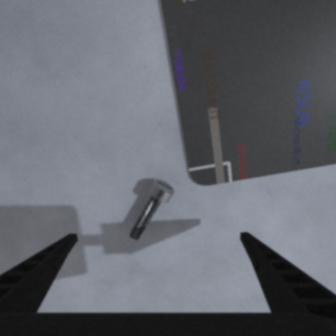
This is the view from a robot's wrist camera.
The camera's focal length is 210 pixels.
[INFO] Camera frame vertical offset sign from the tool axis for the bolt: up
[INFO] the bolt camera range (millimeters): 127
